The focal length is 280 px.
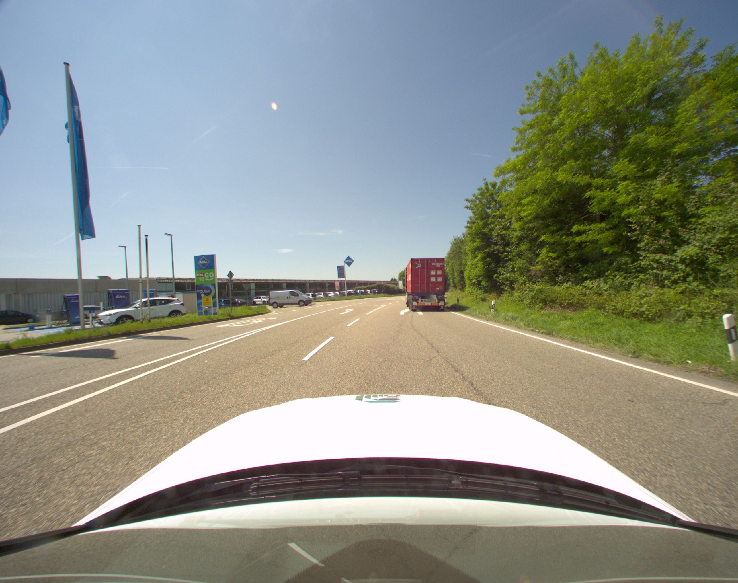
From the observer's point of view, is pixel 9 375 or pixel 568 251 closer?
pixel 9 375

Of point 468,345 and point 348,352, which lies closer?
point 348,352

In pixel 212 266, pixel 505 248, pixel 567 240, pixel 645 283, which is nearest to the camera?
pixel 645 283

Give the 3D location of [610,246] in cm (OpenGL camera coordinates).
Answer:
(1015, 182, -1188)

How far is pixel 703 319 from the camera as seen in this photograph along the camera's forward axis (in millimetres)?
7225

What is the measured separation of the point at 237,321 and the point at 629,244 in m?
19.7

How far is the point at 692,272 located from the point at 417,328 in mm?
8740

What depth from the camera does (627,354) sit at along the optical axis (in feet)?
20.4

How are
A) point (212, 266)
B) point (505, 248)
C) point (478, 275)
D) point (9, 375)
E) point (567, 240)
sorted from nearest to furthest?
point (9, 375) → point (567, 240) → point (212, 266) → point (505, 248) → point (478, 275)

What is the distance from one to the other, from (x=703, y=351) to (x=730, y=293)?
3.53 meters

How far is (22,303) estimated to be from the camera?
29.5 meters

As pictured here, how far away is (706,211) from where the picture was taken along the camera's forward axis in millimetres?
8450

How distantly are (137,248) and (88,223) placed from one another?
78.5 inches

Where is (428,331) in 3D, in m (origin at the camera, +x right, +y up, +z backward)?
(2.00, -1.53, -10.20)

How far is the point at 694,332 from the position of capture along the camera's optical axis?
6.72 meters

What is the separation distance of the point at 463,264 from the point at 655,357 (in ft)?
108

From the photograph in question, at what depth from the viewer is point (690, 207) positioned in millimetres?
9072

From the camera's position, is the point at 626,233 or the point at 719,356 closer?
the point at 719,356

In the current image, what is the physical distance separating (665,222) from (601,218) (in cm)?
455

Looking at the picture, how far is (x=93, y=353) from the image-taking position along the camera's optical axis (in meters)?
7.15

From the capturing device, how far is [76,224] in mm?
10303

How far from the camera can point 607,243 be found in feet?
39.1

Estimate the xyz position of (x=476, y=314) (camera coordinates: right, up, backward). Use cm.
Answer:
(620, -147, -1675)
